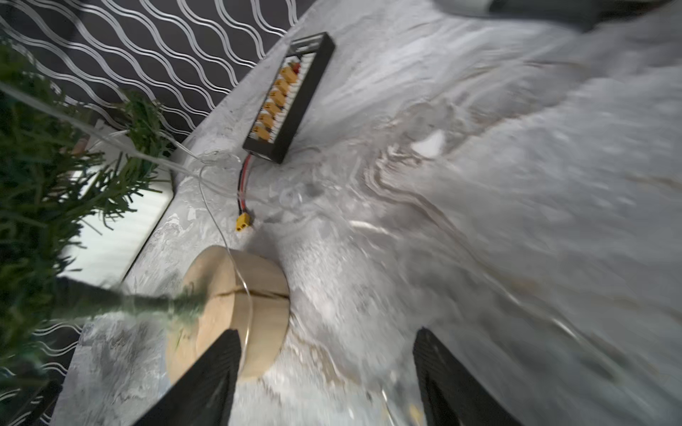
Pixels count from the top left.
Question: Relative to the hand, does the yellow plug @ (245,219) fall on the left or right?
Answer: left

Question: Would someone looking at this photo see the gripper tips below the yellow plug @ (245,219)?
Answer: yes

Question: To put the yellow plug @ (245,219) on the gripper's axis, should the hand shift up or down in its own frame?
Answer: down

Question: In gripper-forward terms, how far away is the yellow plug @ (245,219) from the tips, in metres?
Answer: approximately 0.162 m

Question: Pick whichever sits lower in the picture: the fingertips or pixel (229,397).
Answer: pixel (229,397)

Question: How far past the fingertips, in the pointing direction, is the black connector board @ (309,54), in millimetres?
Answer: approximately 251 mm

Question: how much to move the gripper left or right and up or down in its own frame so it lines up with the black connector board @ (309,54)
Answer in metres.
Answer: left 0.027 m, up 0.114 m

